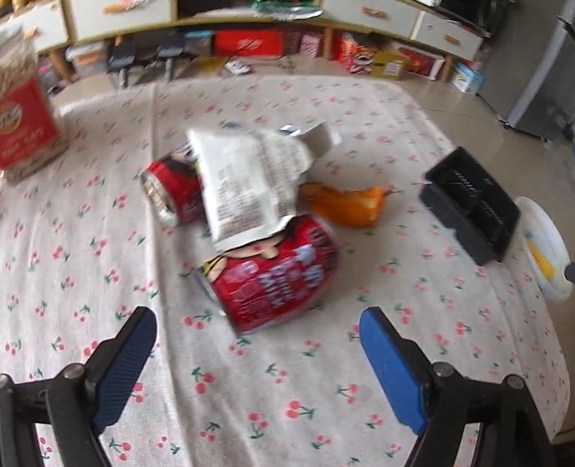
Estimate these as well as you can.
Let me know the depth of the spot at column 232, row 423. 15.0 cm
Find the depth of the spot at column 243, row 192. 17.5 cm
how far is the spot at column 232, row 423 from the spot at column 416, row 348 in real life 13.0 cm
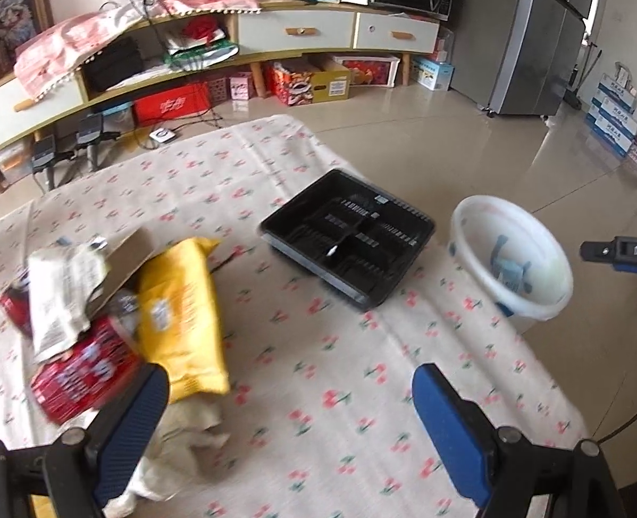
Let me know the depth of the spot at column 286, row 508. 16.2 cm
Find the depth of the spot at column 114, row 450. 5.9 cm
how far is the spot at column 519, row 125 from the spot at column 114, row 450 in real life 196.0 cm
